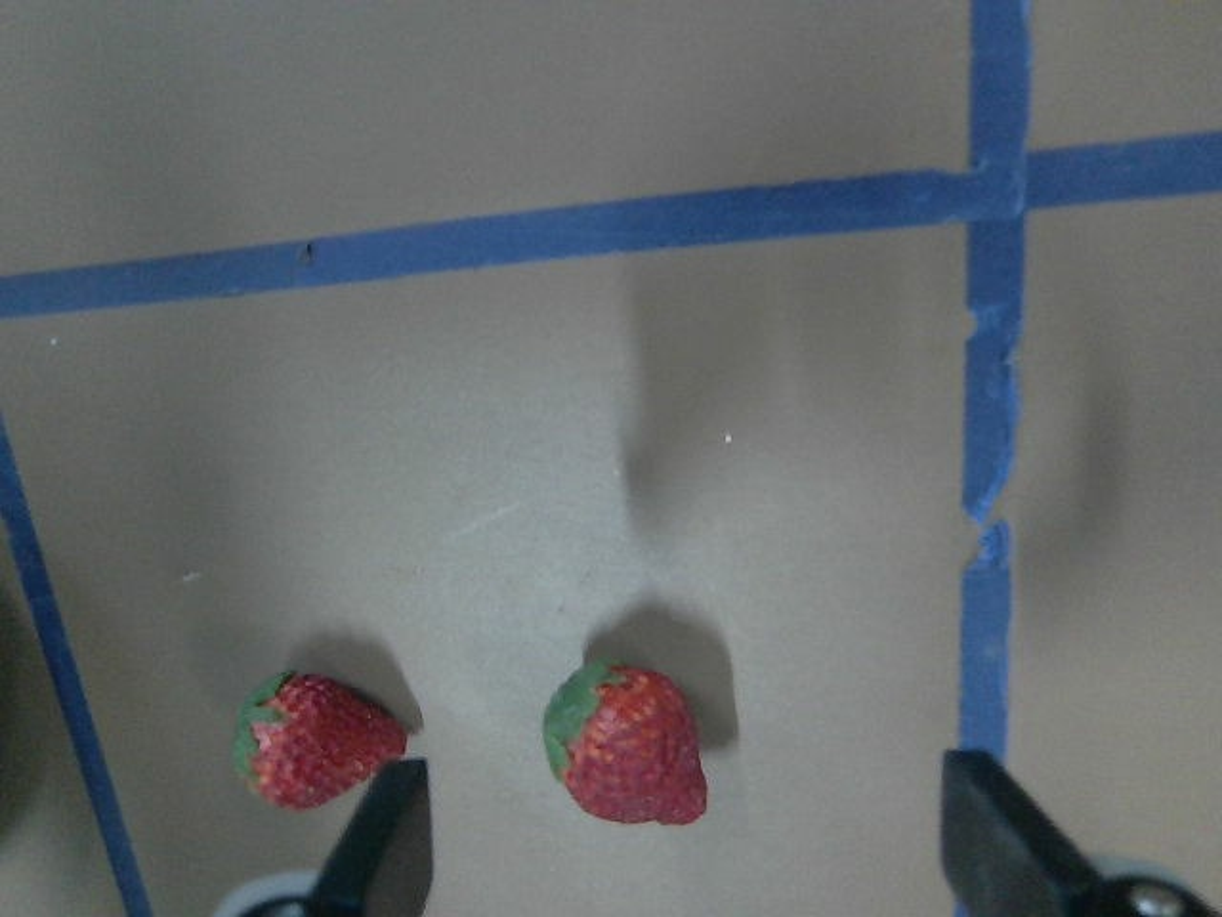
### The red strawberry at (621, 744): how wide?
3.2 centimetres

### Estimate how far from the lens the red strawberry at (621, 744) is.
18.0 centimetres

